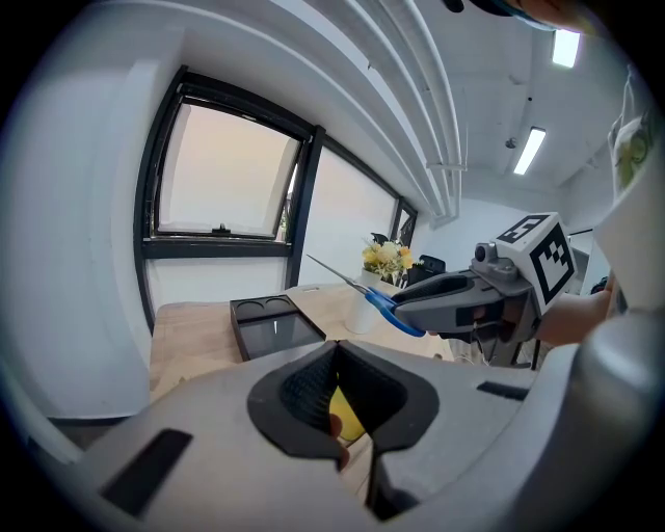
the spot at 229,202 distance from lens: 85.1cm
which nearer the spot at 200,170 vs the spot at 462,245: the spot at 200,170
depth at the spot at 265,269: 102.0cm
camera-to-spot at 451,229 distance: 307.2cm
measured distance the spot at 462,245 to the spot at 229,202: 410.6cm
depth at the spot at 353,185: 144.0cm
